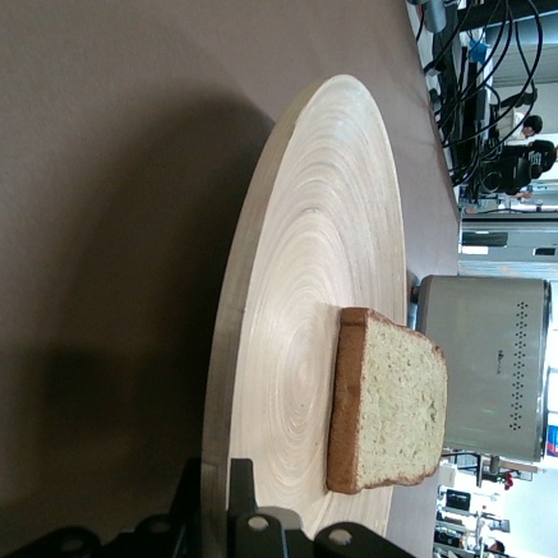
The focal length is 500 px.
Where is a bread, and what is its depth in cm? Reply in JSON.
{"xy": [388, 419], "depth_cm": 32.3}
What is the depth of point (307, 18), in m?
0.301
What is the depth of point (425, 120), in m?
0.724
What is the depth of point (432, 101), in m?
0.785
